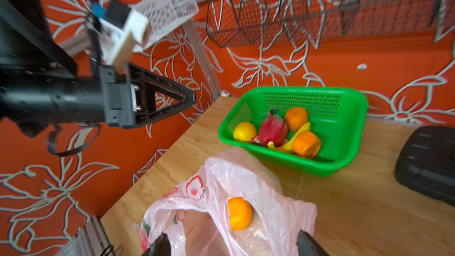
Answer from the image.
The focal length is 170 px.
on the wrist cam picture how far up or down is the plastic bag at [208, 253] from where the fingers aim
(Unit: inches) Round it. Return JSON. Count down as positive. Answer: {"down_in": 12}
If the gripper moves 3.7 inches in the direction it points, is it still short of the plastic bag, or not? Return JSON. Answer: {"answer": true}
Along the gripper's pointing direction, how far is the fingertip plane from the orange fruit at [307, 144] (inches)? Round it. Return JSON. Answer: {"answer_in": 13}
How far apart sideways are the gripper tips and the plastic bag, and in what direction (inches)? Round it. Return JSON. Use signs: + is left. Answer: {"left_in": 2}
